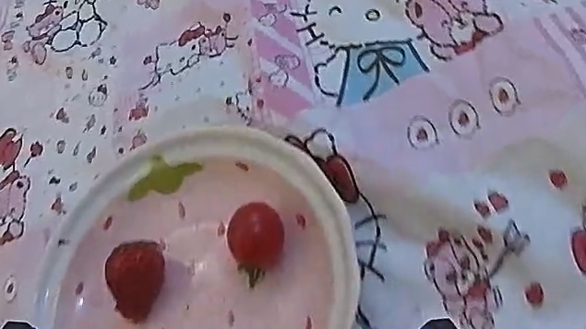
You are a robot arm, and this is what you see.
The true width of the round red fruit at (253, 233) is 0.029 m.
The round red fruit at (253, 233) sits 0.282 m from the camera.
